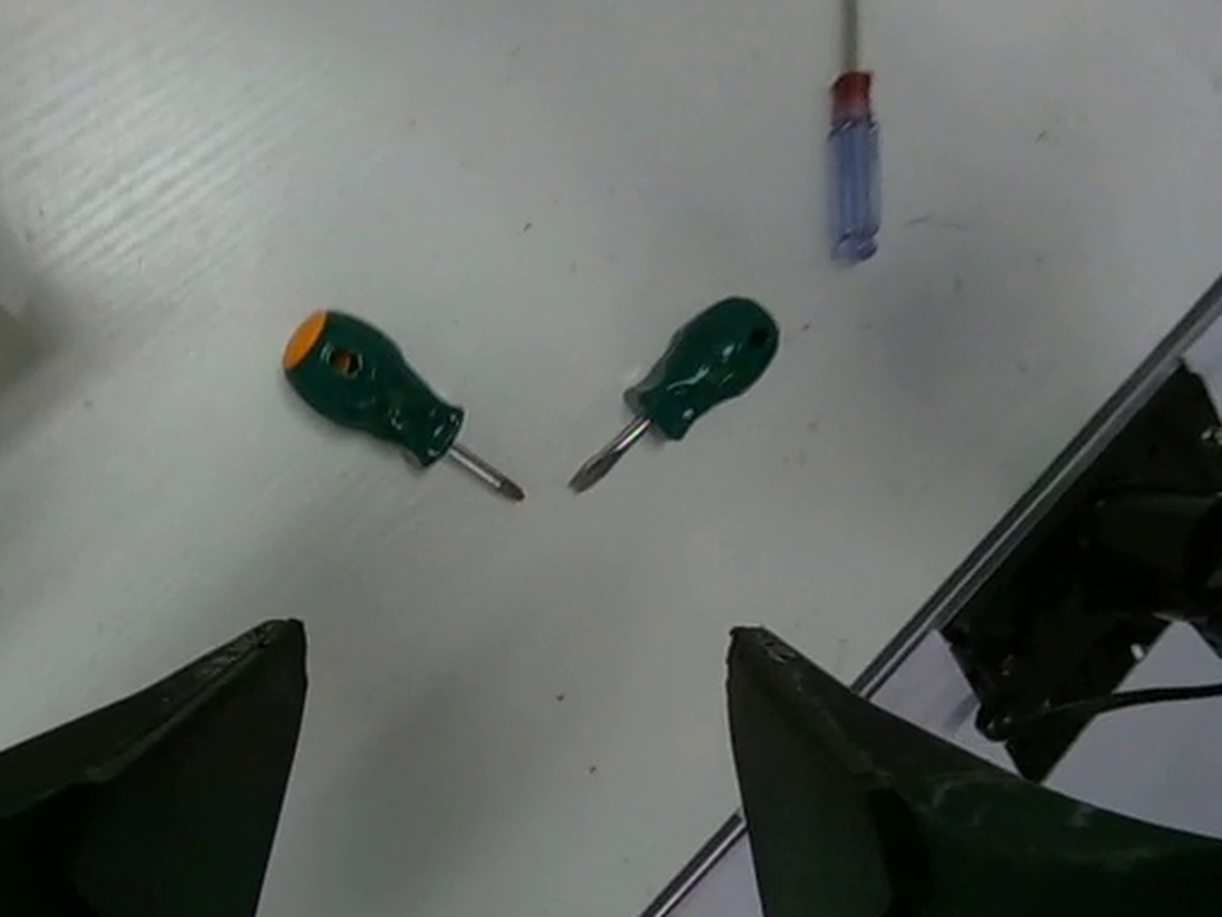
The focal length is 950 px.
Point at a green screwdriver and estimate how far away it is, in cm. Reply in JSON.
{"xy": [721, 351], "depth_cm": 34.8}
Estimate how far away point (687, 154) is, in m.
0.363
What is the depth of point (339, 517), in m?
0.329
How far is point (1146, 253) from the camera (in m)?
0.468
